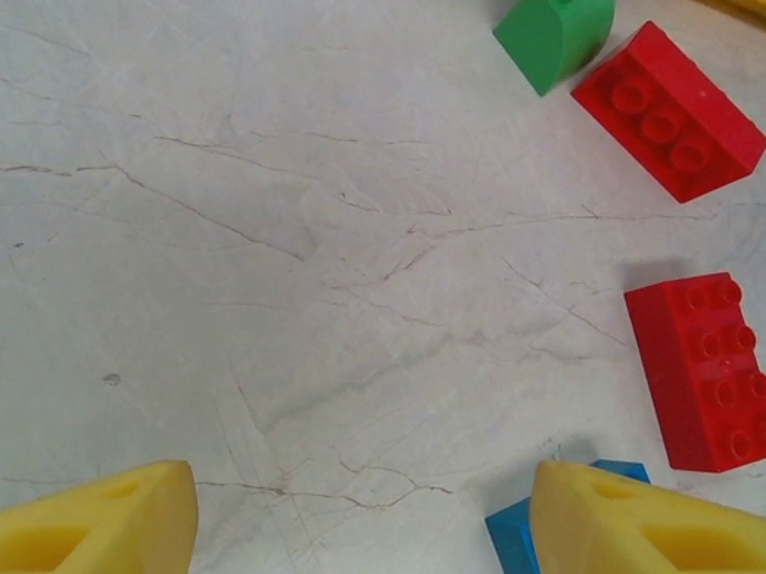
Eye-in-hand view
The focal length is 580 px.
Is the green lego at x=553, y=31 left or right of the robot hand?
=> Right
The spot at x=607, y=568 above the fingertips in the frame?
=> No
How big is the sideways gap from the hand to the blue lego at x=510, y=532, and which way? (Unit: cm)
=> Right: 4.2 cm
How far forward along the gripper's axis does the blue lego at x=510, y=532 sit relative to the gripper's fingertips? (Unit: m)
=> About 0.048 m
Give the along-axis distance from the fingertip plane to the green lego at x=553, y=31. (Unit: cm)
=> About 15.0 cm
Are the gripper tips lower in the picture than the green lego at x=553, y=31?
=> Yes
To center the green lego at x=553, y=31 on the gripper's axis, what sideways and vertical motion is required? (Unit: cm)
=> Right: 6.7 cm, up: 6.1 cm
